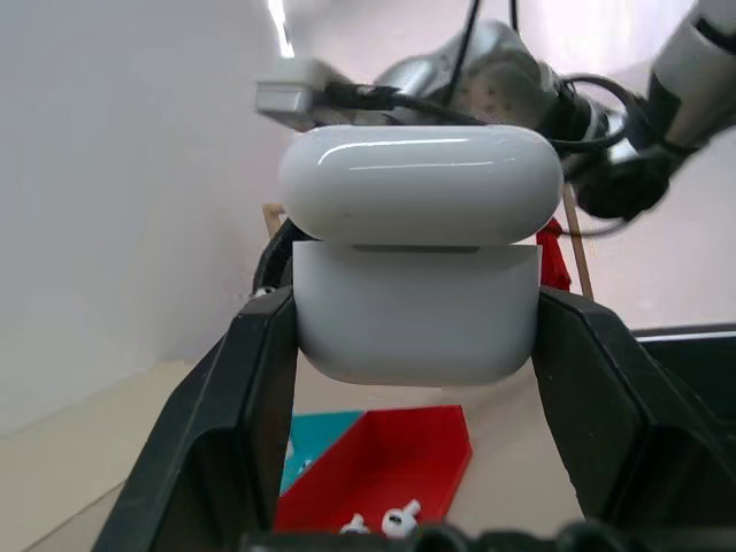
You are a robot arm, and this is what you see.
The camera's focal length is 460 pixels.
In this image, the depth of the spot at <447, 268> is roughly 8.6 cm.
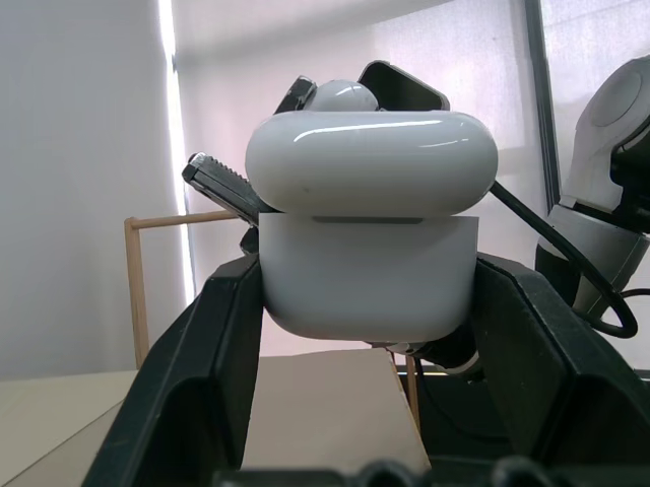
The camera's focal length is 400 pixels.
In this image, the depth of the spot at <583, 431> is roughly 6.4 cm.
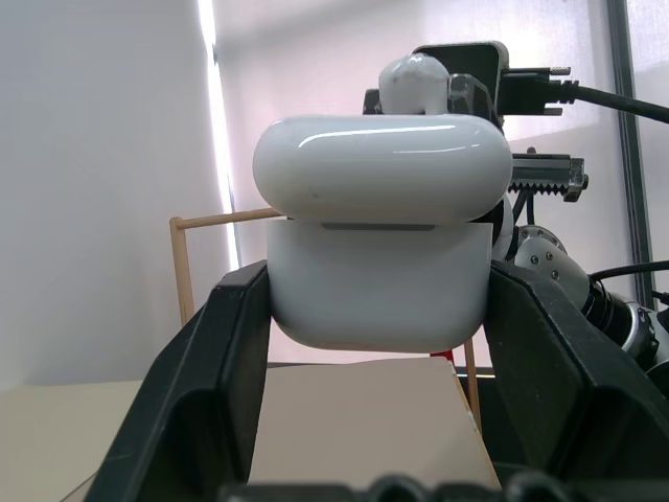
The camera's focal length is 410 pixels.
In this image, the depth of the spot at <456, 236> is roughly 8.7 cm.
